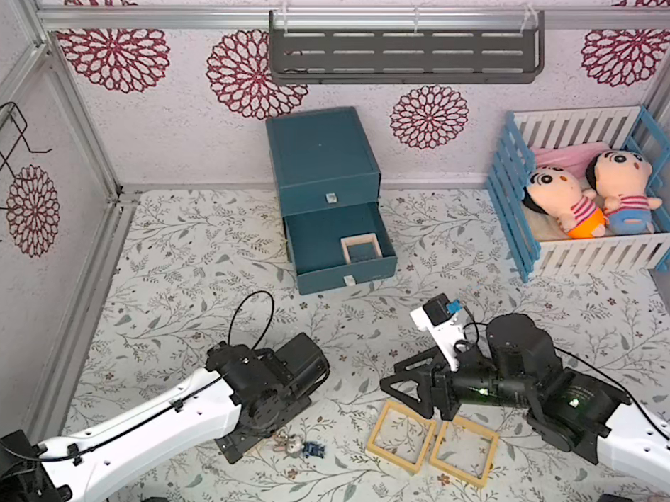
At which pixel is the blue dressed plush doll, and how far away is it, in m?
(618, 177), 1.041 m
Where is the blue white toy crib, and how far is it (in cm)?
(585, 190), 108.9 cm
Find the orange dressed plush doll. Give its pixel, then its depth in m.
(577, 212), 1.043 m
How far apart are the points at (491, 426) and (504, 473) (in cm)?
7.4
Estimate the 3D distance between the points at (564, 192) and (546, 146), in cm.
16.2
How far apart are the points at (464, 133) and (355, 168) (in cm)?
36.3
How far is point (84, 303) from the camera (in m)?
1.070
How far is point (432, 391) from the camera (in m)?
0.651
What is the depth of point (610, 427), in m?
0.541
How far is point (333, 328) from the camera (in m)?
1.004
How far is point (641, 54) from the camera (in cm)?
104.6
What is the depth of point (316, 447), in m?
0.858
